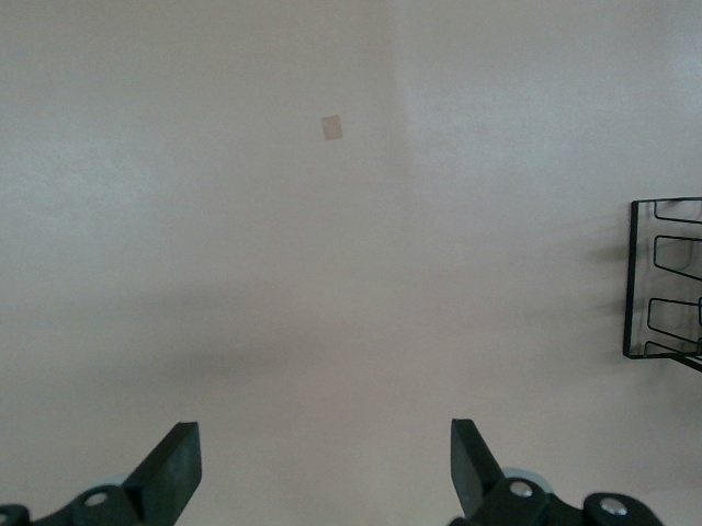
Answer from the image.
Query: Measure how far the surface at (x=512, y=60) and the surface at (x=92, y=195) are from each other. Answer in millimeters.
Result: approx. 578 mm
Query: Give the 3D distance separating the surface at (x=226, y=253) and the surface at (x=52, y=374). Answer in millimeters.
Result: approx. 305 mm
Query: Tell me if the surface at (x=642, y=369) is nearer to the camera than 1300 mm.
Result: yes
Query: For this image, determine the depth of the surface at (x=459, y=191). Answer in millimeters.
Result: approx. 570 mm
